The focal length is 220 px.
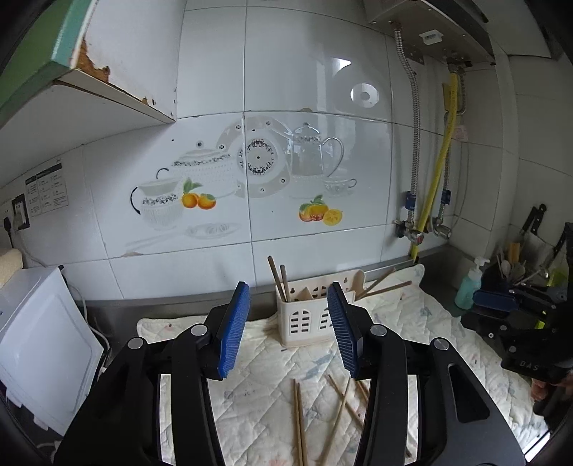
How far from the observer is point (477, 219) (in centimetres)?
50.0

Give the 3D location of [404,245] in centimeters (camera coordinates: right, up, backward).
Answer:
(32.9, -3.9, -56.6)

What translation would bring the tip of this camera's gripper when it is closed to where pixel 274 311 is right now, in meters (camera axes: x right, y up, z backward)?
(-0.032, -0.144, -0.342)

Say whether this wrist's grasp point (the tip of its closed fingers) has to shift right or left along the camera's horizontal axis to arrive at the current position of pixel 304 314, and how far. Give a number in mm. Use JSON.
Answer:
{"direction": "right", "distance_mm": 31}

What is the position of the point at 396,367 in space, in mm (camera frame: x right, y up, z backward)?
(36, -45, -56)

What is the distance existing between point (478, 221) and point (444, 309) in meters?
0.294

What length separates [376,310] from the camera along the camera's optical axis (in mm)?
533

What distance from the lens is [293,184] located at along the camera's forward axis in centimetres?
41.8

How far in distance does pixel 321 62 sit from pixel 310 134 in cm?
16.1

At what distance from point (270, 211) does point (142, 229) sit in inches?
10.25

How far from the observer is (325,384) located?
1.132 feet

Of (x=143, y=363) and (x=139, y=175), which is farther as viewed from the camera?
(x=139, y=175)

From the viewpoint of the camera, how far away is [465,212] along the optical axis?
1.794 feet

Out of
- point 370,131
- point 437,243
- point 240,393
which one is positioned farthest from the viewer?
point 437,243

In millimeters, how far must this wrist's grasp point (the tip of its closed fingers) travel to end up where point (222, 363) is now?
69

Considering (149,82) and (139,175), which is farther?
(139,175)

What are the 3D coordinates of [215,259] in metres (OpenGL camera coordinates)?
(-0.148, -0.057, -0.429)

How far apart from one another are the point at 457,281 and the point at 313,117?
26.80 inches

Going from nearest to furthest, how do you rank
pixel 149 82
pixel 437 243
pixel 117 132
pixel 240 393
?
pixel 149 82 → pixel 117 132 → pixel 240 393 → pixel 437 243

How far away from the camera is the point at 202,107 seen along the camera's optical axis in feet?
1.055

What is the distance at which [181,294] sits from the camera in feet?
1.428

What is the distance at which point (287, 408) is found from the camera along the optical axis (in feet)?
0.973

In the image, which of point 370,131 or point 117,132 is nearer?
point 117,132

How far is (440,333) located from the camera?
41.1 centimetres

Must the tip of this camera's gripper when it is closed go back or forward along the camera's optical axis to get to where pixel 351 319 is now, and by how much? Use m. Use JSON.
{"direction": "back", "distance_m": 0.044}

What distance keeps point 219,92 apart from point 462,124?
642 millimetres

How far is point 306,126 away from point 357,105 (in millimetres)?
128
